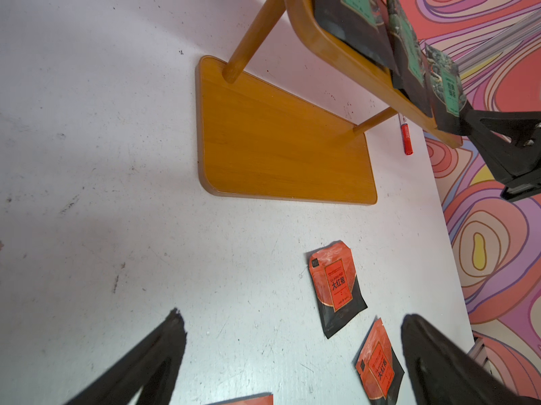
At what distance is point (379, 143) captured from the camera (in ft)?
1.451

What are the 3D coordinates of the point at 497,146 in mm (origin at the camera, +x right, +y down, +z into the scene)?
(245, -57, 219)

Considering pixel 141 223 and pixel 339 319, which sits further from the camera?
pixel 339 319

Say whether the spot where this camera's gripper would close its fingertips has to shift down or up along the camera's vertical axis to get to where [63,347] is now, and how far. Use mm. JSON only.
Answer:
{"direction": "down", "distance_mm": 27}

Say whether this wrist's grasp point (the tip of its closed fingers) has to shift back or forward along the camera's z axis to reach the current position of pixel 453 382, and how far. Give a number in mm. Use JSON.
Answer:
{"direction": "back", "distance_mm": 33}

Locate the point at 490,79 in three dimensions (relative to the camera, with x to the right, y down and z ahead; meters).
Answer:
(0.627, -0.329, 0.579)

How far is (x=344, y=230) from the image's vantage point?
1.017ft

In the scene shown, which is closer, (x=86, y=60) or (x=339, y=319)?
(x=86, y=60)

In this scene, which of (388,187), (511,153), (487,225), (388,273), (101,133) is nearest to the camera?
(101,133)

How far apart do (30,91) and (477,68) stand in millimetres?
936

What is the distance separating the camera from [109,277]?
158mm

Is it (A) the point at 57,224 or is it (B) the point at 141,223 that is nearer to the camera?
(A) the point at 57,224

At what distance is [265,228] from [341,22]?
0.561 feet

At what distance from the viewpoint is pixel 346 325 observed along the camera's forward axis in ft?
0.890

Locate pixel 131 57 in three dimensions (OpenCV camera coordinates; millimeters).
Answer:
(-113, -112, 198)

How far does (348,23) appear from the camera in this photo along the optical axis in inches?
4.58

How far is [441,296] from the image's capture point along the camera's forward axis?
0.455 metres

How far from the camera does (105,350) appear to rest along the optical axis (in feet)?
0.489

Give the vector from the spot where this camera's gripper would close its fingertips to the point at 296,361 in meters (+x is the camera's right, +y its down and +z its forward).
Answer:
(0.017, 0.095, 0.125)

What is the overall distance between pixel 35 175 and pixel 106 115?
57mm

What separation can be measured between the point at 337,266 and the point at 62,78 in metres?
0.295

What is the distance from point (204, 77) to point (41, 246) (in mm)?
172

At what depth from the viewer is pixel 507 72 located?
0.549 metres

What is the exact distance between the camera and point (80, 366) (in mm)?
142

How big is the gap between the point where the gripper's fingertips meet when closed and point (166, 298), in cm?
11.5

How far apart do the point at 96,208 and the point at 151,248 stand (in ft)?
0.138

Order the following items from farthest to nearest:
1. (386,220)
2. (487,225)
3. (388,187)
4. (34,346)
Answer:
(487,225) → (388,187) → (386,220) → (34,346)
